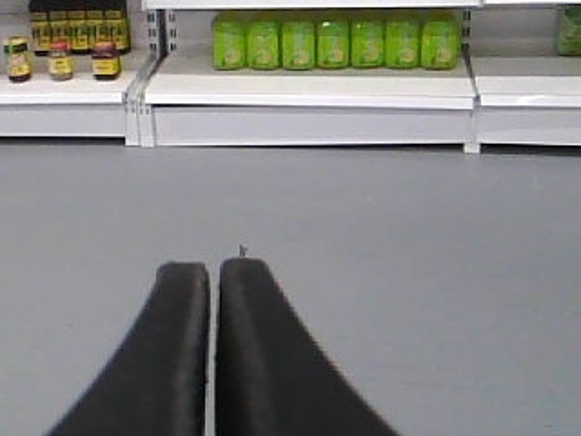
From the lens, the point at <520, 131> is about 2.35 meters away.
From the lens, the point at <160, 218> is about 2.10 meters away.
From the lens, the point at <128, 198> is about 2.19 meters away.
